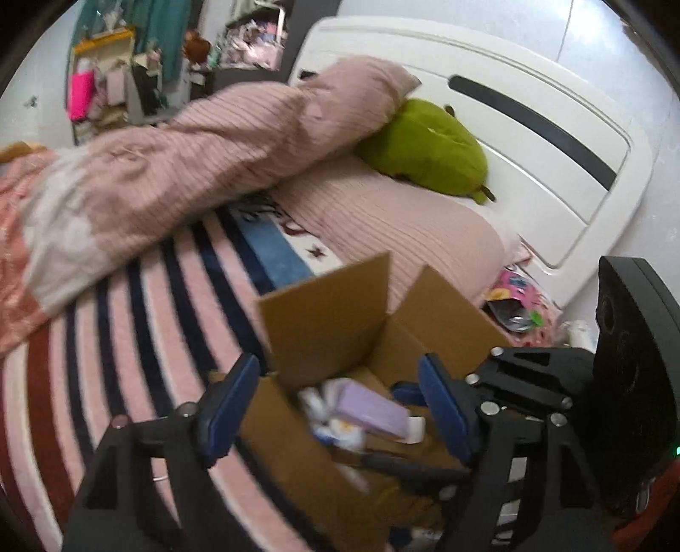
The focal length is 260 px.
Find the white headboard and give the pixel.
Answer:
(553, 140)

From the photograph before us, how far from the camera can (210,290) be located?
14.26 inches

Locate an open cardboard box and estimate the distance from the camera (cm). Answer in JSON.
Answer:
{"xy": [327, 306], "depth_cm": 20.6}

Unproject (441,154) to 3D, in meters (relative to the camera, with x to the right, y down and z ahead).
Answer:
(0.226, -0.291, 0.488)

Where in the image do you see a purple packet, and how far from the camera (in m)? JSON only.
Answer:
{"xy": [374, 410], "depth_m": 0.260}

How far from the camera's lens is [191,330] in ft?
1.01

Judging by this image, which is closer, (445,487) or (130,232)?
(445,487)

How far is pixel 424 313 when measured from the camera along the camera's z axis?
0.773 feet

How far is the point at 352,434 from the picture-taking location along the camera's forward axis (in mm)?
251

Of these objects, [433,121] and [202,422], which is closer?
[202,422]

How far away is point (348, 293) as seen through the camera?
0.21 meters

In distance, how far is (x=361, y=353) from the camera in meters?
0.30

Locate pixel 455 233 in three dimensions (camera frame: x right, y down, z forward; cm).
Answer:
(21.1, -9.8, 43.3)

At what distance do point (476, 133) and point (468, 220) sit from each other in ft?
1.03

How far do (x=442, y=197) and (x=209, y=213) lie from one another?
513 millimetres

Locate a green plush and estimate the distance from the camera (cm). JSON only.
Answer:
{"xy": [425, 149], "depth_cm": 49.6}

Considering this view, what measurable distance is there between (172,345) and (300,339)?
0.688ft

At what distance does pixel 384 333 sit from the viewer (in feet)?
0.92

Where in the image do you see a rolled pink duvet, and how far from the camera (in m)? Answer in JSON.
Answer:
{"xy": [213, 161], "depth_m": 0.347}

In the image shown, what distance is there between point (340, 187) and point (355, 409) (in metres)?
0.41

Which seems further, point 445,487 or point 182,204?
point 182,204

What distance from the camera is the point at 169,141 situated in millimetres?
324
